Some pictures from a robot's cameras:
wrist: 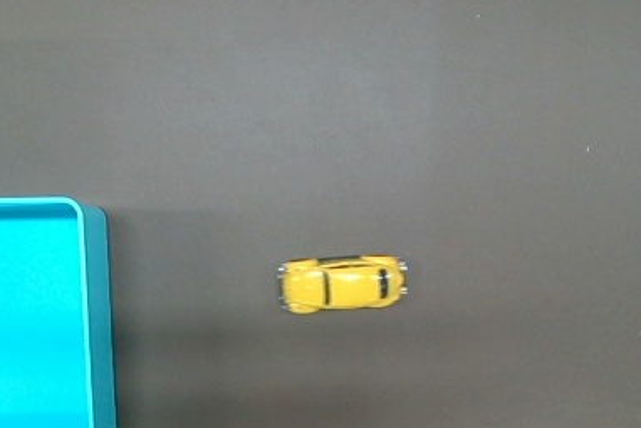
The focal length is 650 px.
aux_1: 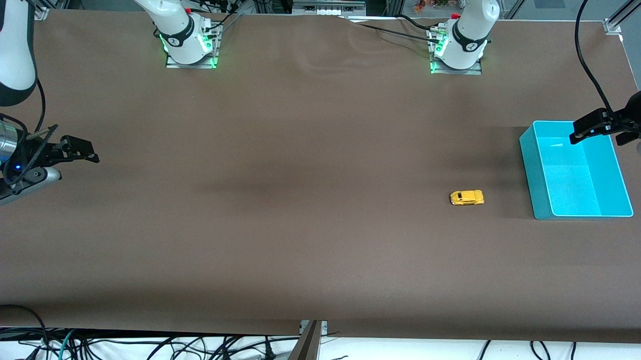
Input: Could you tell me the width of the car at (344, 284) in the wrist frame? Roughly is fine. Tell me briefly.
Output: Best guess: 2 inches.
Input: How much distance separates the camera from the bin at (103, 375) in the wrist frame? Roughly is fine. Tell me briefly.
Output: It's roughly 22 inches from the lens.
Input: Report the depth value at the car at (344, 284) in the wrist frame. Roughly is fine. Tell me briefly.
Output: Roughly 22 inches from the viewpoint.
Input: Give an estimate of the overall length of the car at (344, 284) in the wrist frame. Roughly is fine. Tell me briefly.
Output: I'd put the car at (344, 284) in the wrist frame at 4 inches.
